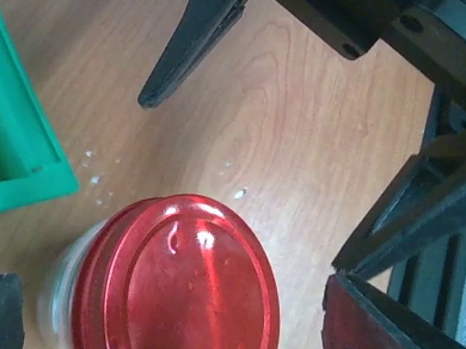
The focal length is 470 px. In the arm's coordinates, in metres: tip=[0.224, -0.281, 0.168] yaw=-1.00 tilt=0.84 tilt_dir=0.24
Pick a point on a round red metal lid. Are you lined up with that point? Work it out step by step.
Round red metal lid: at (177, 302)
Spot straight below the gripper: (144, 303)
Error right in the image ≈ 0.009 m
Error up in the image ≈ 0.000 m
Image right, in the arm's axes = (cos(yaw), sin(yaw)) = (cos(-1.00), sin(-1.00)) = (0.540, -0.841)
Image up, in the arm's axes = (-sin(yaw), cos(yaw)) = (0.841, 0.540)
Move = error right · image right + error up · image up = 0.009 · (0.540, -0.841) + 0.000 · (0.841, 0.540) = (0.005, -0.008) m
Goal = tip + move = (0.224, -0.281) + (0.005, -0.008) = (0.229, -0.289) m
Length of the move = √(0.005² + (-0.008)²) = 0.009 m
Lined up (within 0.02 m)? 0.009 < 0.02, so yes
